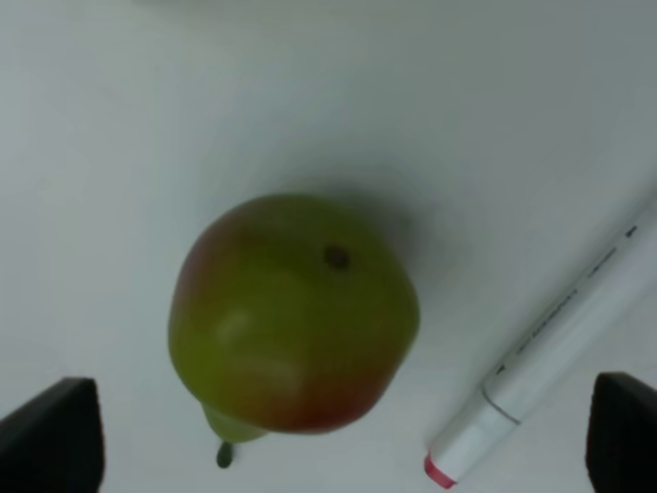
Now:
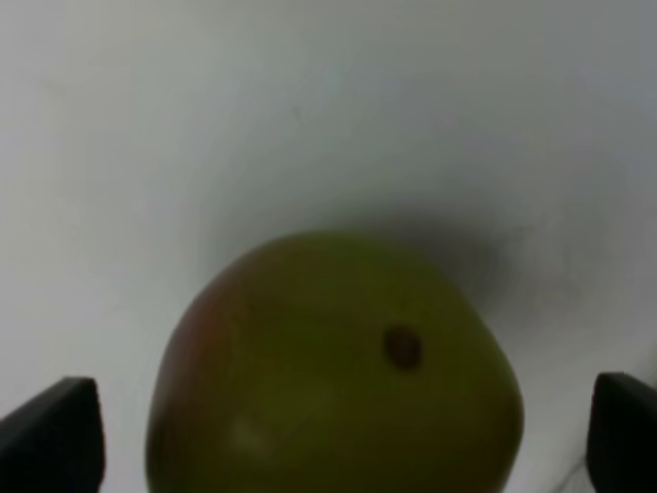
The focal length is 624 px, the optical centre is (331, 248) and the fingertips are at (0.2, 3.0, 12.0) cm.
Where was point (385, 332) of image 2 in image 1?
[326, 248]
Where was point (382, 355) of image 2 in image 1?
[323, 261]
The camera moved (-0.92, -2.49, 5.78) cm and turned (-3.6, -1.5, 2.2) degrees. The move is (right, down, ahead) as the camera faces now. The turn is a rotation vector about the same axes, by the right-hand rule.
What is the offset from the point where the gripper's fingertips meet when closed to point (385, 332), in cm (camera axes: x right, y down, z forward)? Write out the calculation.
In image 1: (326, 248)
Lens distortion: small
Without the rotation = (326, 248) rotated by (3.6, 1.5, -2.2) degrees = (342, 209)
Parallax in y = 209 - 332 = -123 px
Pixels from centre = 209 - 248 = -39 px
Depth = (focal length * move down - pixels from centre * move ahead) / parallax = (624 * (-2.49) - (-39) * 5.78) / (-123) = (-1553.76 - (-225.42)) / (-123) = -1328.34 / (-123) = 10.8 cm
Right of the camera = (x - centre x) * depth / focal length = (385 - 331) * 10.8 / 624 = 0.9 cm
Down from the camera = (y - centre y) * depth / focal length = (332 - 248) * 10.8 / 624 = 1.5 cm
From the fingertips = (right, down, depth) - fingertips = (0.9, 1.5, 10.8) - (0.2, 3.0, 12.0) = (0.7, -1.5, -1.2) cm
Would the fingertips close on that exact spot? no
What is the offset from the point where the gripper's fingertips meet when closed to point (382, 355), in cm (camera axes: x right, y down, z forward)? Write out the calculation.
In image 1: (323, 261)
Lens distortion: small
Without the rotation = (323, 261) rotated by (3.6, 1.5, -2.2) degrees = (339, 222)
Parallax in y = 222 - 355 = -133 px
Pixels from centre = 222 - 248 = -26 px
Depth = (focal length * move down - pixels from centre * move ahead) / parallax = (624 * (-2.49) - (-26) * 5.78) / (-133) = (-1553.76 - (-150.28)) / (-133) = -1403.48 / (-133) = 10.6 cm
Right of the camera = (x - centre x) * depth / focal length = (382 - 331) * 10.6 / 624 = 0.9 cm
Down from the camera = (y - centre y) * depth / focal length = (355 - 248) * 10.6 / 624 = 1.8 cm
From the fingertips = (right, down, depth) - fingertips = (0.9, 1.8, 10.6) - (0.2, 3.0, 12.0) = (0.7, -1.2, -1.4) cm
Would the fingertips close on that exact spot? maybe
